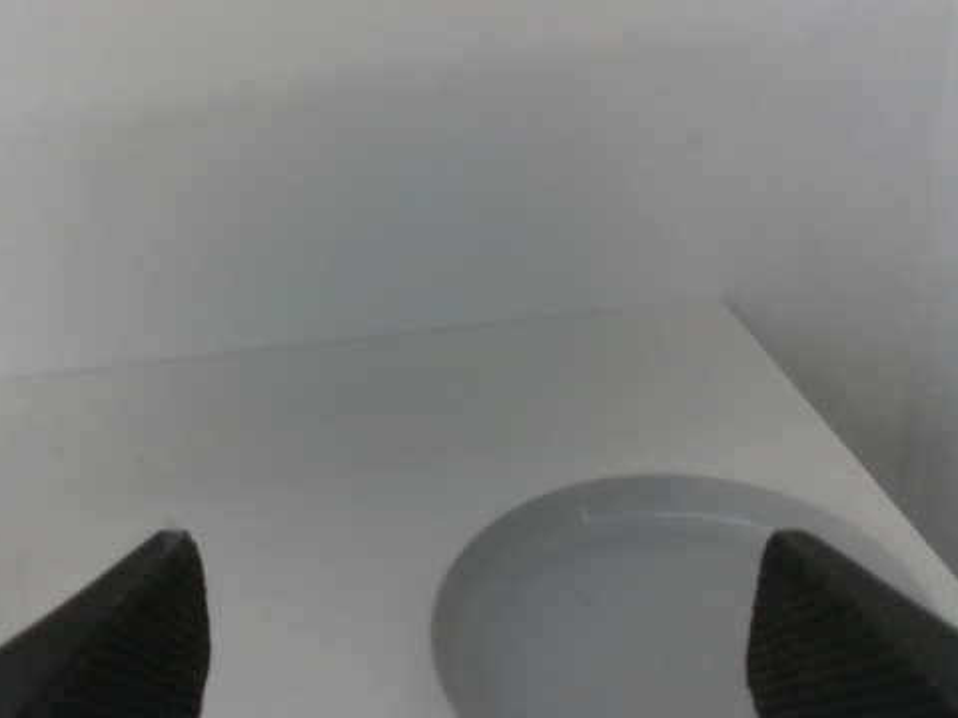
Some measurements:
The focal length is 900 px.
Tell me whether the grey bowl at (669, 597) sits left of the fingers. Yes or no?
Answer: no
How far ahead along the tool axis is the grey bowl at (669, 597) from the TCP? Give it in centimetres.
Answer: approximately 22.4 cm
